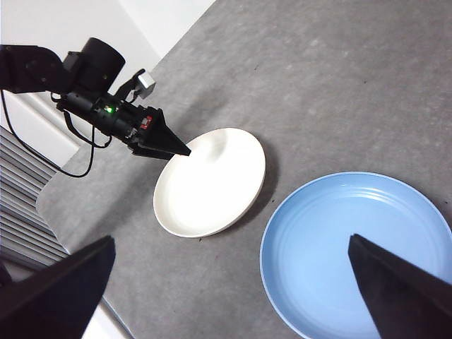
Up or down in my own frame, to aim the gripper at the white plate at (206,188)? It's down.
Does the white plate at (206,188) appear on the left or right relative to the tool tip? It's left for the white plate at (206,188).
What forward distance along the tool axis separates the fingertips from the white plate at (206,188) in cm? 36.4 centimeters.
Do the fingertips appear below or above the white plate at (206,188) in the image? In the image, the fingertips are below the white plate at (206,188).
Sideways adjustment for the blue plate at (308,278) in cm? About 8.6 centimeters to the right.
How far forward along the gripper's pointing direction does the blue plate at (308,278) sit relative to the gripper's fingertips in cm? Still 18.7 centimeters.
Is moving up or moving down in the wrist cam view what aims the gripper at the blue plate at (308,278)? The answer is down.
